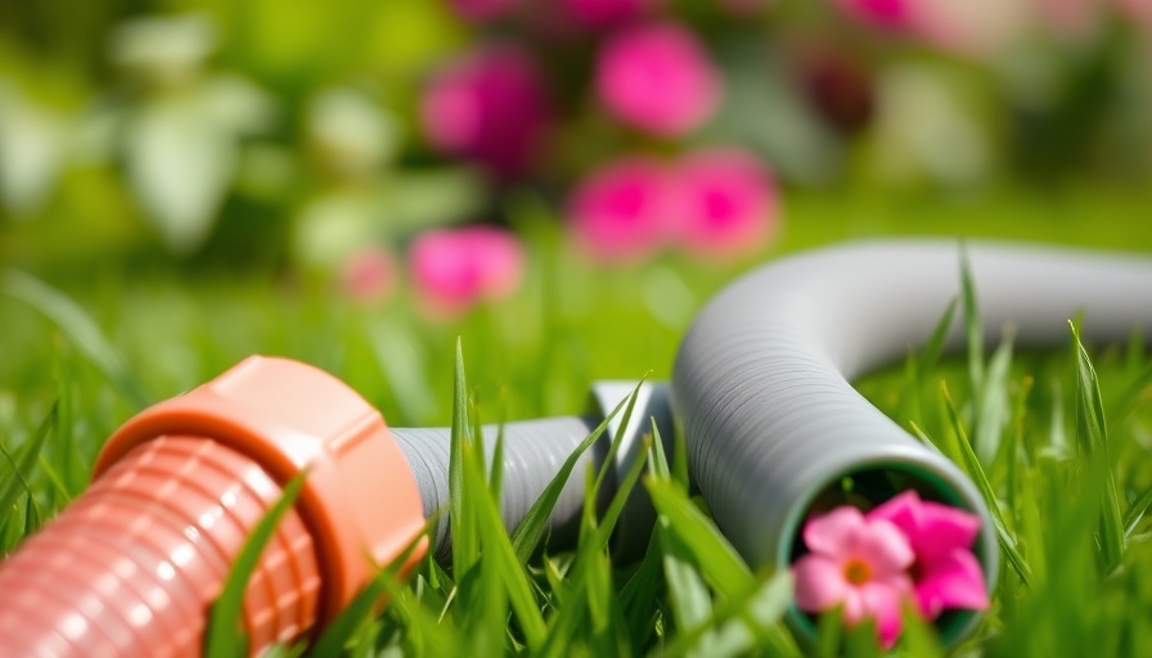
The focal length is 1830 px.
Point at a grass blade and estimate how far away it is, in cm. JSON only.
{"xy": [1097, 447], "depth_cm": 33.0}
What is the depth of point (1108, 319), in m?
0.468
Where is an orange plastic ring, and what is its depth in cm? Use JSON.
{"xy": [315, 444], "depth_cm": 29.0}
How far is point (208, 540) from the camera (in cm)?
28.2
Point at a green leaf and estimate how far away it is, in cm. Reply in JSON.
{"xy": [457, 477], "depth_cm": 31.7}
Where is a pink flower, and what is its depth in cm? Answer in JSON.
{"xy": [855, 569], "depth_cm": 28.0}
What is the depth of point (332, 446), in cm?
29.2
